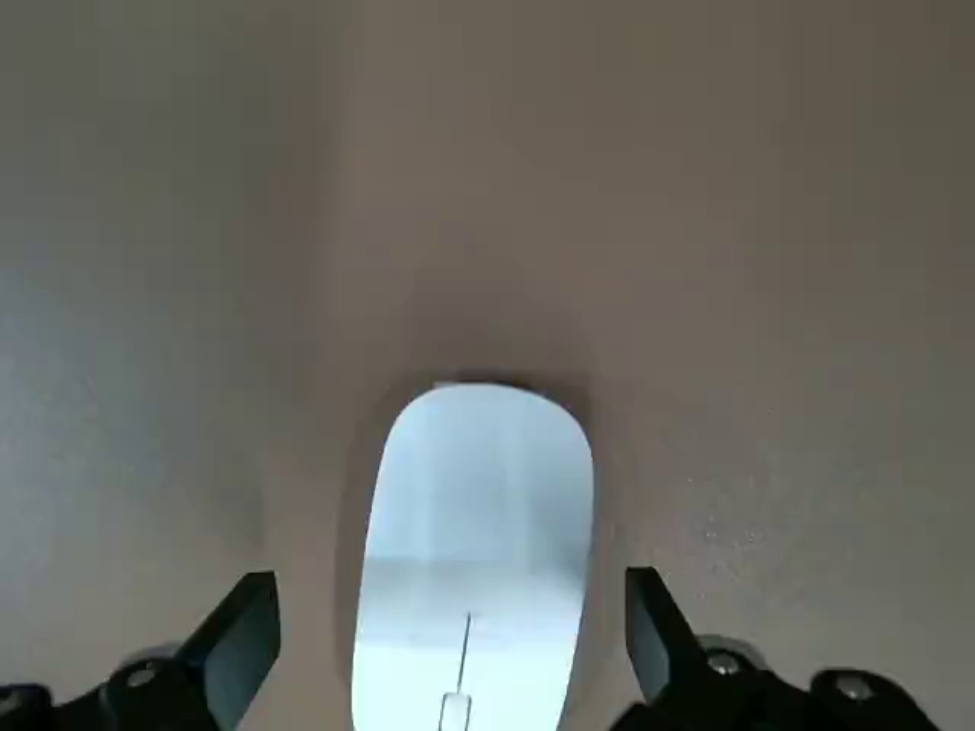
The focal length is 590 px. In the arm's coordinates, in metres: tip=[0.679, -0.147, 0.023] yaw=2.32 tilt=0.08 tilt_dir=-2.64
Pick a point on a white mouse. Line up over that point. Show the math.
White mouse: at (474, 549)
Going straight down, the gripper lands at: (457, 574)
Offset right in the image ≈ 0.005 m
Offset up in the image ≈ 0.008 m
Image right, in the arm's axes = (cos(yaw), sin(yaw)) = (cos(2.32), sin(2.32)) = (-0.681, 0.732)
Image up, in the arm's axes = (-sin(yaw), cos(yaw)) = (-0.732, -0.681)
Move = offset right × image right + offset up × image up = 0.005 × (-0.681, 0.732) + 0.008 × (-0.732, -0.681) = (-0.009, -0.002) m
New position = tip + move = (0.679, -0.147) + (-0.009, -0.002) = (0.670, -0.149) m
Length of the move = √((-0.009)² + (-0.002)²) = 0.009 m
Lined up before the move (within 0.02 m)? 0.009 < 0.02, so yes
